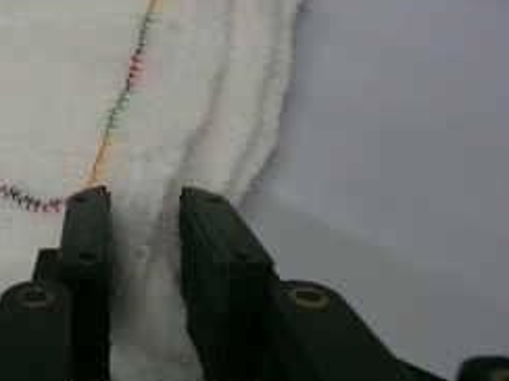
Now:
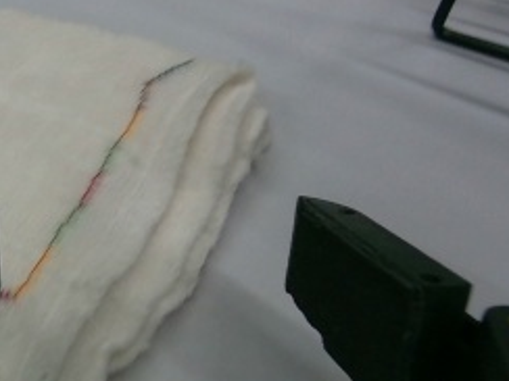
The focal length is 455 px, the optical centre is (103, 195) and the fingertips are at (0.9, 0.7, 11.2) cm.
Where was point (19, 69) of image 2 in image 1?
out of view
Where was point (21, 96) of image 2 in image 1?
[21, 11]
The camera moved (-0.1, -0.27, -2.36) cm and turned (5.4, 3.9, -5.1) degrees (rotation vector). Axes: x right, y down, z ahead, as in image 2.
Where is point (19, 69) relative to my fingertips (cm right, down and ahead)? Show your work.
Match in image 1: out of view, so can't triangulate
Depth by eye ≈ 17.7 cm
Right of the camera = (x − centre x) × depth ÷ focal length = (19 − 103) × 17.7 ÷ 455 = -3.3 cm
Down from the camera = (y − centre y) × depth ÷ focal length = (69 − 195) × 17.7 ÷ 455 = -4.9 cm
From the fingertips = (right, down, depth) − fingertips = (-3.3, -4.9, 17.7) − (0.9, 0.7, 11.2) = (-4.2, -5.6, 6.5) cm
Between the fingers? no
